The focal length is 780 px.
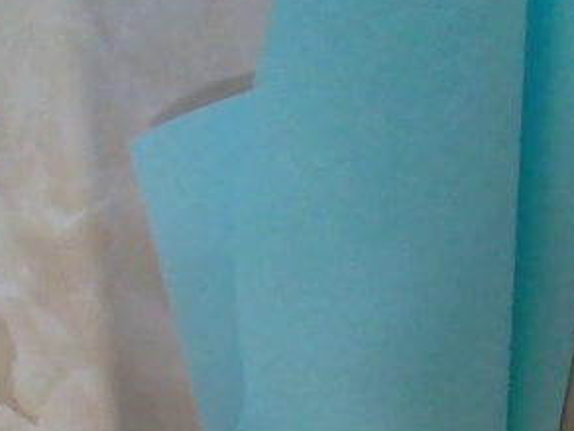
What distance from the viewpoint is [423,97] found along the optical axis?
85 mm

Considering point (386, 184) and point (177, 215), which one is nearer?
point (386, 184)

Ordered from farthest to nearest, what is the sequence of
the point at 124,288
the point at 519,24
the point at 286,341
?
the point at 124,288
the point at 286,341
the point at 519,24

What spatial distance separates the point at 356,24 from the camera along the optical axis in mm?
91

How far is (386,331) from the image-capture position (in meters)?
0.092

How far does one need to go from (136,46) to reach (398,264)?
0.197ft

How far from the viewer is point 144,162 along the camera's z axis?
130 mm

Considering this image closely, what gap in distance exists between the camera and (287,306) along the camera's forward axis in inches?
4.16

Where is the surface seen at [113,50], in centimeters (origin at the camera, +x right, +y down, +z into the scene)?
(-2.7, -2.6, 13.2)

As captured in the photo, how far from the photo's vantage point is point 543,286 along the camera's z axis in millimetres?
77

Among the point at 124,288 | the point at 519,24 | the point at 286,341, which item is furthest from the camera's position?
the point at 124,288

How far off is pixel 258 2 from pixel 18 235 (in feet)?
0.284

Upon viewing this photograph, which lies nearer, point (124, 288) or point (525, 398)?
point (525, 398)

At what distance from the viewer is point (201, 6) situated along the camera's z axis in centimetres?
11.4

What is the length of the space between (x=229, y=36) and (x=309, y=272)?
3.4 cm

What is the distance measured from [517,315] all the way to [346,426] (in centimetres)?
3.1

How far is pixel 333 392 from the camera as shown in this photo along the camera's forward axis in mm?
101

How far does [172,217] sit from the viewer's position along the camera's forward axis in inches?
4.96

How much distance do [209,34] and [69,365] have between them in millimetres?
79

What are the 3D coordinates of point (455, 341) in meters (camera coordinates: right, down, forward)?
(0.019, 0.014, 0.086)

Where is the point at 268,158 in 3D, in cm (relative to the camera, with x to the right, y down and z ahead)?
(-0.2, -0.7, 10.4)

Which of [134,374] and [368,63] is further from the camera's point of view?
[134,374]

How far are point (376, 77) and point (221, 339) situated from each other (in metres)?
0.051
